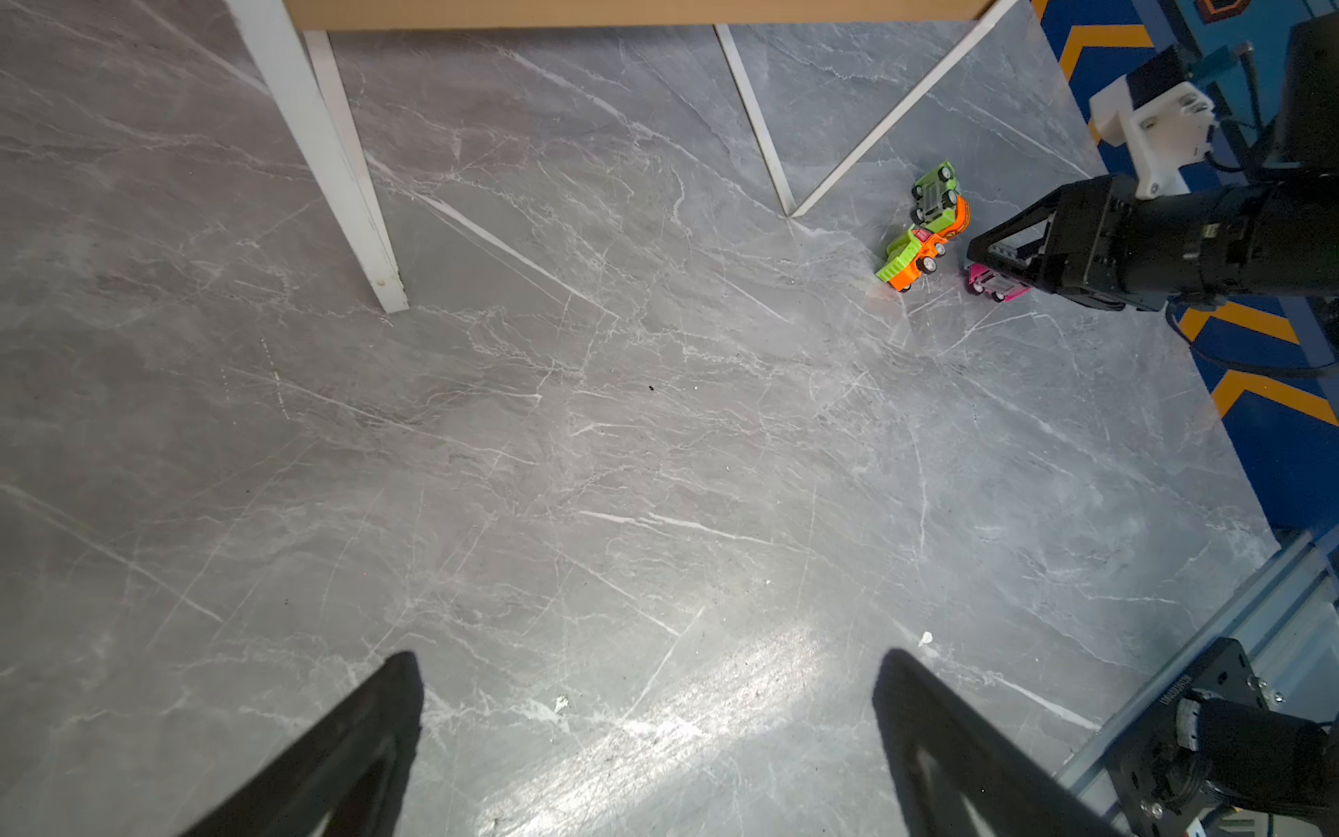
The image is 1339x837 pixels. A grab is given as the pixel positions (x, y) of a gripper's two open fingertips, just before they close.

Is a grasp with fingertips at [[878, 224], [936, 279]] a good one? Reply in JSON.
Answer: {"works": true}

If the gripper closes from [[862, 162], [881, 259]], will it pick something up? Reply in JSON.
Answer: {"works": false, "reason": "finger_hits_object"}

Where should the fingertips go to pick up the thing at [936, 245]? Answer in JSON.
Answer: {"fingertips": [[877, 242], [926, 286]]}

